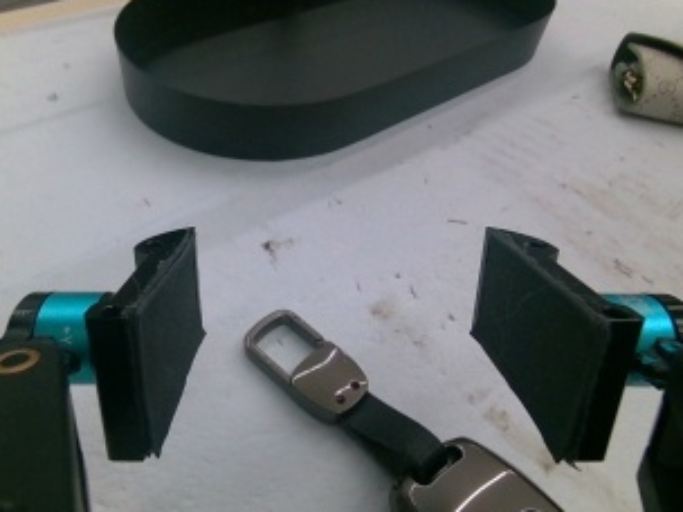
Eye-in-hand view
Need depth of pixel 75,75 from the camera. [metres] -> ~0.261 metres.
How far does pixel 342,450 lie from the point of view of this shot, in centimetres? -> ~14.4 centimetres.
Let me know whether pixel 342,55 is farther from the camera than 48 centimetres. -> No.
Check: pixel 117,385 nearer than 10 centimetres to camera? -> Yes.
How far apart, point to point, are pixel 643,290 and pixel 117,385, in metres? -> ~0.202 metres.
